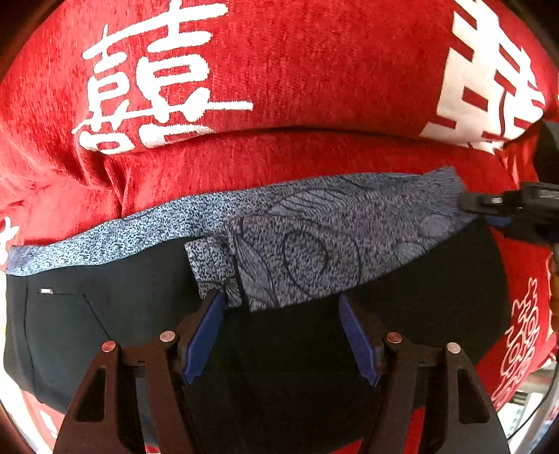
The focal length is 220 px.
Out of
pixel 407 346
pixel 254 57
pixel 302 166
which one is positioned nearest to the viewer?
pixel 407 346

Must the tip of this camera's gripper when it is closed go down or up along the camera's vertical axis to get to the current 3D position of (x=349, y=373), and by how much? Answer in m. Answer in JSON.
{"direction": "down", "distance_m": 0.046}

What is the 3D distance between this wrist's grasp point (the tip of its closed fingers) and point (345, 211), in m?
0.066

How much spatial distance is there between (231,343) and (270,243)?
6.5 centimetres

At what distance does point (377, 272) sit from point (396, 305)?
2.6cm

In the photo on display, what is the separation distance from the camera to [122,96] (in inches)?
4.13

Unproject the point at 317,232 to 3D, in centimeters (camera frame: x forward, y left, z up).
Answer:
(13.2, -2.1, 0.3)

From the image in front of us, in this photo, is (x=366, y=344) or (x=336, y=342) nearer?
(x=366, y=344)

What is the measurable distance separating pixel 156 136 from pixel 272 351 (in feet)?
0.562

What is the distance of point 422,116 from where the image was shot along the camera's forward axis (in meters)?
0.153

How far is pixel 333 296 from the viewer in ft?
0.411

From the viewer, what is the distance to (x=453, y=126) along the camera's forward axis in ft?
0.531

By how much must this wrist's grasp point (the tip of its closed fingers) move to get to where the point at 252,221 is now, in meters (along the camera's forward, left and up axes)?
(0.001, 0.018, 0.044)

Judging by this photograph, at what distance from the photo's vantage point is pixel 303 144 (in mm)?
181

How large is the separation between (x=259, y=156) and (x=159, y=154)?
10.4cm

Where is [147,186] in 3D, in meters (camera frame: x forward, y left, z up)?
(0.176, 0.130, 0.048)

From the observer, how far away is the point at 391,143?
0.618 feet

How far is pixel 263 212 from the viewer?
138 millimetres

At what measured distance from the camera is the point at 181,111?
0.125m

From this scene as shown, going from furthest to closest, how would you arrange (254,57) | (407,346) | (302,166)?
(302,166)
(254,57)
(407,346)

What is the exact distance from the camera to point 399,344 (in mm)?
68

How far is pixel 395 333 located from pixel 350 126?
0.165 m

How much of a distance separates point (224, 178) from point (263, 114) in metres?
0.062

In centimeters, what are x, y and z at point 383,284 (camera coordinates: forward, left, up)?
(12.7, -6.5, -3.1)

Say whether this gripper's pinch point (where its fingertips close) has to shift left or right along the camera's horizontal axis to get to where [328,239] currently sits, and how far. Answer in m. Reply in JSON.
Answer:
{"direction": "right", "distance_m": 0.029}

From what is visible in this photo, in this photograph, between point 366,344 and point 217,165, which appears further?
point 217,165

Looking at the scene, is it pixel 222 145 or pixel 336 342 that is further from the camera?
pixel 222 145
